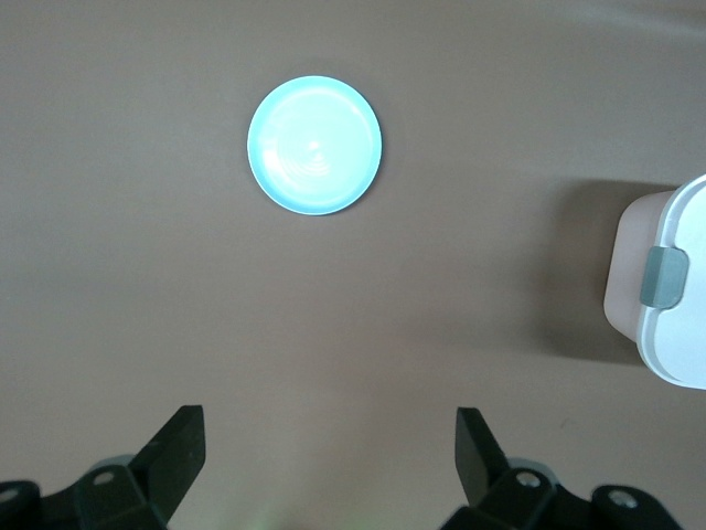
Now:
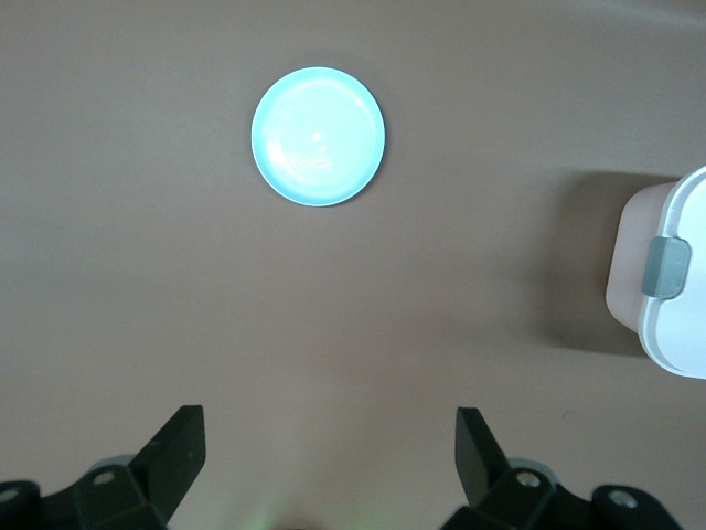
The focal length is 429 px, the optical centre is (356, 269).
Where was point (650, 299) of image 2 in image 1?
[648, 309]
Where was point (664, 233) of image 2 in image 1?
[662, 243]
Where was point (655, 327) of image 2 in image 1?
[654, 336]
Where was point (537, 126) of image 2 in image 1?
[534, 134]
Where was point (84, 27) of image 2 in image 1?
[80, 35]
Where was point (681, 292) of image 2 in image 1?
[679, 302]
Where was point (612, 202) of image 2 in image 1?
[610, 210]
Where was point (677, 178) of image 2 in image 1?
[675, 187]
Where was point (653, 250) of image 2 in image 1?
[651, 259]
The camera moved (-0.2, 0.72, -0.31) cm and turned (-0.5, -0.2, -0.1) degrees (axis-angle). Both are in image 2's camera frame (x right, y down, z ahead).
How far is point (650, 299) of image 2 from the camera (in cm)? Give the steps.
Match in image 1: (648, 309)
Lens distortion: small
With the camera's turn undone = (648, 309) rotated by (0.5, 0.2, 0.1) degrees = (650, 306)
Parallax in y = 306 − 299 = 7 px, too small to triangulate
Depth by eye ≈ 46.3 cm
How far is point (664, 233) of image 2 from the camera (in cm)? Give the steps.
Match in image 1: (662, 243)
Lens distortion: small
With the camera's turn undone = (662, 243) rotated by (0.5, 0.2, 0.1) degrees = (664, 240)
Parallax in y = 240 − 233 = 7 px, too small to triangulate
Depth by eye ≈ 45.3 cm
